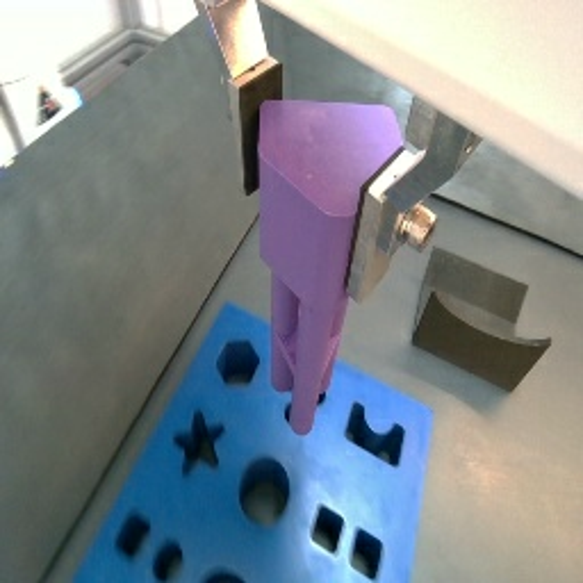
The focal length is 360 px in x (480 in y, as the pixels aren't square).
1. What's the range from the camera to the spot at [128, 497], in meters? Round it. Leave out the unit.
0.29
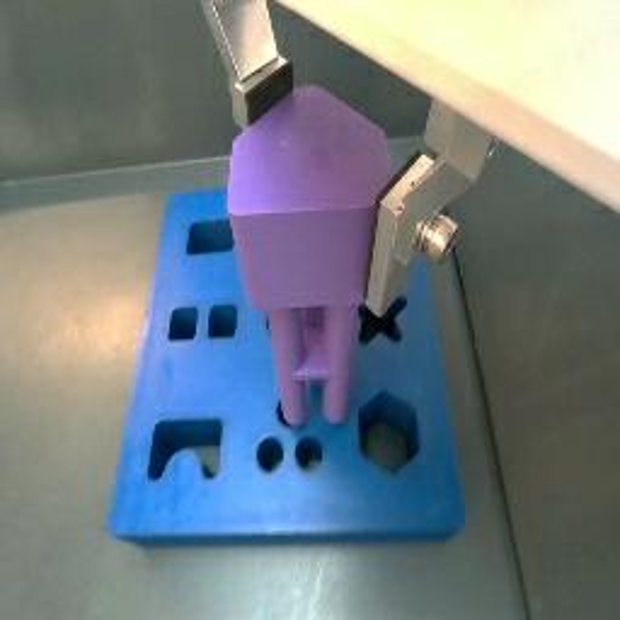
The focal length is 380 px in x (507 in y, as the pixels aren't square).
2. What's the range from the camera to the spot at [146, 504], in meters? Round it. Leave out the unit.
0.25
